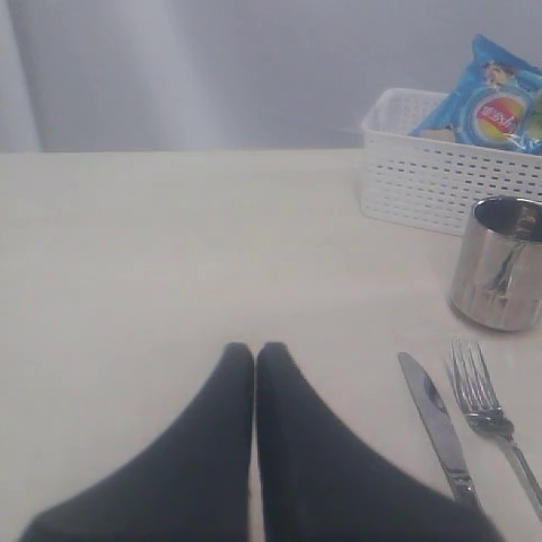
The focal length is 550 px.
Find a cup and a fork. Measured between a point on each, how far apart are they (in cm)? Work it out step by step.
Cup: at (495, 248), depth ≈ 37.6 cm
Fork: at (475, 394), depth ≈ 35.6 cm
Gap in the image plane ≈ 9.5 cm
Depth gap = 37.6 − 35.6 = 2.0 cm
Total distance = √(gap in the image plane² + depth gap²) = √(9.5² + 2.0²) = 9.7 cm
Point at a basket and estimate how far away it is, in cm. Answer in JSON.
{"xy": [422, 183], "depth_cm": 50.1}
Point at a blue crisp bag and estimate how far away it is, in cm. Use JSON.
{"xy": [507, 106], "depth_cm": 50.0}
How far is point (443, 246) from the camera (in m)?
0.508
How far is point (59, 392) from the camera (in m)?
0.359
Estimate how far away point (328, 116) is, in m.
0.794
